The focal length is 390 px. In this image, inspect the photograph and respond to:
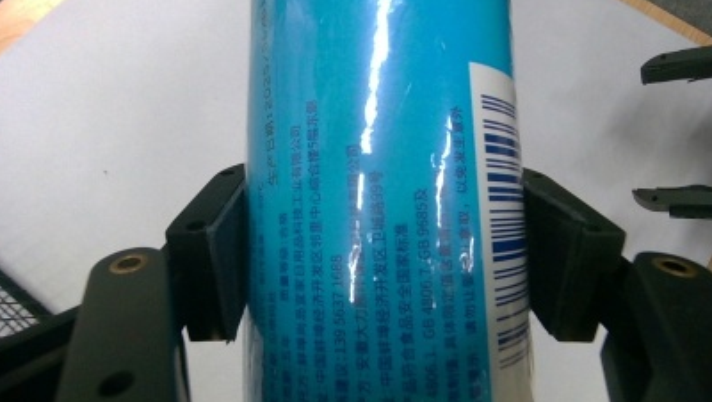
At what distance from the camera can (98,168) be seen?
0.874ft

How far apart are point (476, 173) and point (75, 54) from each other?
33.5cm

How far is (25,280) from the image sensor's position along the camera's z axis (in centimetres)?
24.5

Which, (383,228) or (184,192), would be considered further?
(184,192)

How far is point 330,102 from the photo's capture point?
74 mm

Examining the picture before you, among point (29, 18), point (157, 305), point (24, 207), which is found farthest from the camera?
point (29, 18)

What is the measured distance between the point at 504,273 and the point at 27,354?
0.283 ft

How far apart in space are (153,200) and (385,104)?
239 mm

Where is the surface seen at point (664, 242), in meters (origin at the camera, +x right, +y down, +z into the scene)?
(0.216, 0.029, 0.270)

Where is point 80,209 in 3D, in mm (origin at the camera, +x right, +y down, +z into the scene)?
(-187, 5, 259)

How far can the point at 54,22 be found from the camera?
0.963 feet

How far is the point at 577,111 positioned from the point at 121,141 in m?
0.336

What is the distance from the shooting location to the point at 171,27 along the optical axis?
29.7 cm

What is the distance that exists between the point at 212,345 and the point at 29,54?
0.848ft

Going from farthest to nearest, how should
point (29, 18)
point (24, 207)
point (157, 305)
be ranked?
point (29, 18)
point (24, 207)
point (157, 305)

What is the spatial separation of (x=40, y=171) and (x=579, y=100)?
395mm

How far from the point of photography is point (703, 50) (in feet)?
0.747

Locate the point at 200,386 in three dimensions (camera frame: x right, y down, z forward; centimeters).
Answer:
(-9.6, 11.4, 23.5)

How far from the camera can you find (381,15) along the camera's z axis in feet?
0.240

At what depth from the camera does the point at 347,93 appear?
0.073m

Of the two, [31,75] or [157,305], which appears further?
[31,75]

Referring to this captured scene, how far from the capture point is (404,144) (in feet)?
0.234

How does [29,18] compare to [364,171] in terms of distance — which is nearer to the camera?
[364,171]
